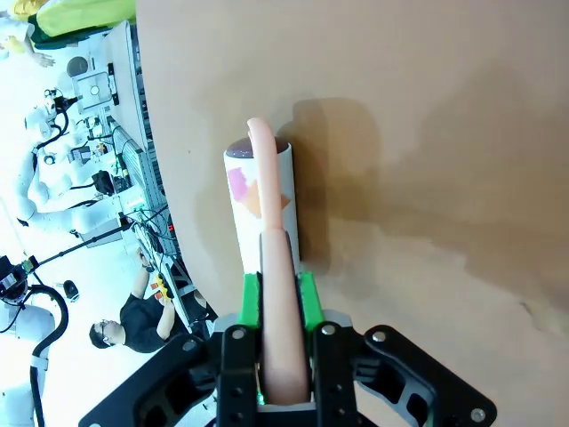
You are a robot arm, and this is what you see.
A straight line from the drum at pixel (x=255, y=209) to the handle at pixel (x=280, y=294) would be 6.5 cm long.
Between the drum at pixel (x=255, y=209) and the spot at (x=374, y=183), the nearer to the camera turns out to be the spot at (x=374, y=183).
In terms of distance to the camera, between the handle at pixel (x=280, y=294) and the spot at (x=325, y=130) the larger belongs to the spot at (x=325, y=130).
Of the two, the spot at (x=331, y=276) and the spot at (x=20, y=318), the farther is the spot at (x=20, y=318).
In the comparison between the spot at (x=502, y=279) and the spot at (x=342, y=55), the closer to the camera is the spot at (x=502, y=279).
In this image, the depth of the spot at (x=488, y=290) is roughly 12.0 cm.
